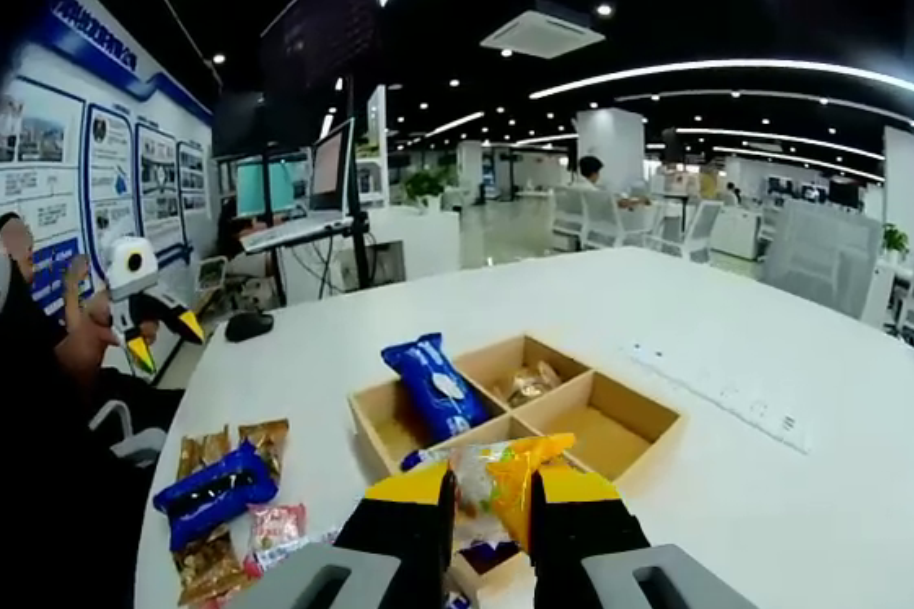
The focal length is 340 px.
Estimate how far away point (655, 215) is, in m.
3.135
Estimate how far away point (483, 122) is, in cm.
491.9
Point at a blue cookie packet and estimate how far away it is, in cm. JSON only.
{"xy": [450, 407], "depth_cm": 25.3}
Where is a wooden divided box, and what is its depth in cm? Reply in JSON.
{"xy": [619, 427], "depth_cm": 27.8}
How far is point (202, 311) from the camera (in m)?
2.645
